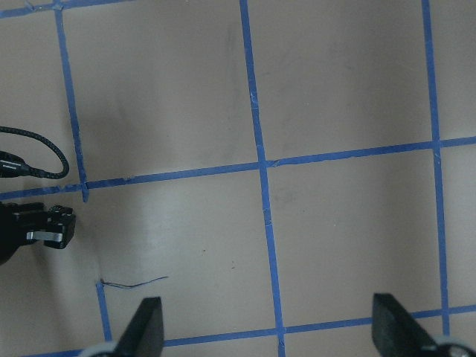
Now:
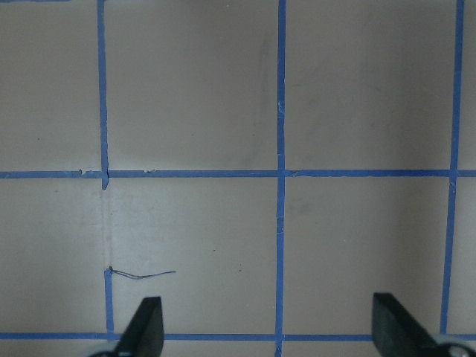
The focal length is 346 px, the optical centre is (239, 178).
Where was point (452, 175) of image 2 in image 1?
[435, 146]
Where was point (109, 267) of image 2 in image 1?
[100, 280]
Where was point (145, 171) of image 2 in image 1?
[124, 178]
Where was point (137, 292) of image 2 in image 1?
[132, 302]
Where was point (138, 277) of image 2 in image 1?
[131, 287]
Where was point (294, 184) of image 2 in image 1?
[276, 174]
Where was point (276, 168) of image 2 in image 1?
[256, 160]
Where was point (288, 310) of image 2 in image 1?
[286, 302]
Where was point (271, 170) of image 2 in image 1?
[251, 163]
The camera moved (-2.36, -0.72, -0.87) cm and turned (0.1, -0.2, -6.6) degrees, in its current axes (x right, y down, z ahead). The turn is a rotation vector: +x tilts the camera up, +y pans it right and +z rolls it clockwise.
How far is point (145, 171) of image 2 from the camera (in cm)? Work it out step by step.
Match in image 1: (124, 178)
Lens distortion: small
Corrected for the turn = (124, 178) rotated by (-0.1, 0.2, 6.6) degrees = (126, 165)
Shift in x = 126 - 145 = -19 px
Pixels from centre = 126 - 239 = -113 px
Depth = (focal length * move right - pixels from centre * move ahead) / shift = (346 * (-2.36) - (-113) * (-0.87)) / (-19) = (-816.56 - 98.31) / (-19) = -914.87 / (-19) = 48.2 cm
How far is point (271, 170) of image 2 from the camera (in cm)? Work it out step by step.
Match in image 1: (251, 163)
Lens distortion: small
Corrected for the turn = (251, 163) rotated by (-0.1, 0.2, 6.6) degrees = (254, 165)
Shift in x = 254 - 271 = -17 px
Pixels from centre = 254 - 239 = 15 px
Depth = (focal length * move right - pixels from centre * move ahead) / shift = (346 * (-2.36) - 15 * (-0.87)) / (-17) = (-816.56 - (-13.05)) / (-17) = -803.51 / (-17) = 47.3 cm
